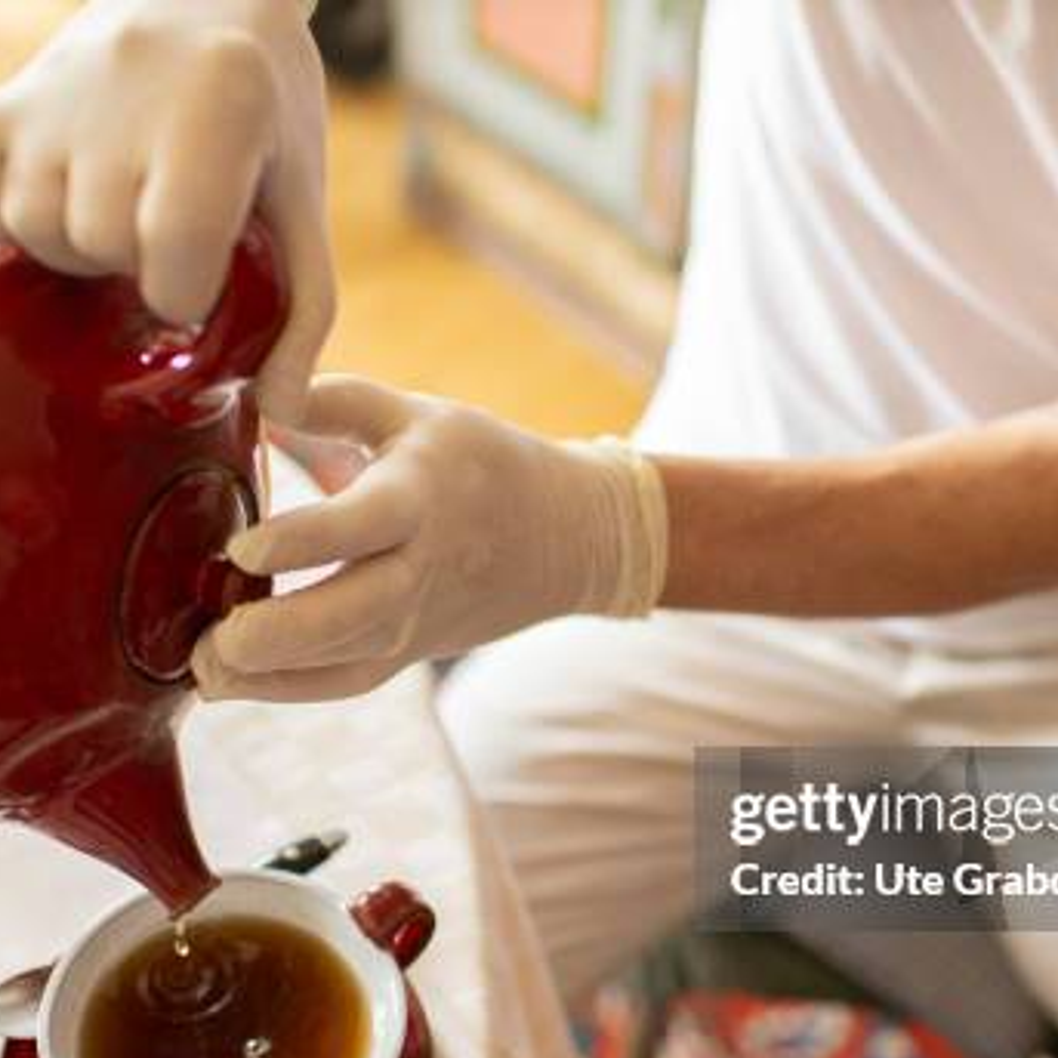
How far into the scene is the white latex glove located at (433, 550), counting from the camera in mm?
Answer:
About 787 mm.
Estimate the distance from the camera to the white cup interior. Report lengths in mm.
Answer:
About 747 mm.
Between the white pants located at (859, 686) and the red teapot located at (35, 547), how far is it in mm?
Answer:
About 493 mm.
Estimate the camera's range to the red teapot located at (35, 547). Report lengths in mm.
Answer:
About 638 mm.
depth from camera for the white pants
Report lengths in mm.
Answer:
About 1043 mm.
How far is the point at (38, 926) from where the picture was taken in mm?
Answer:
About 761 mm.
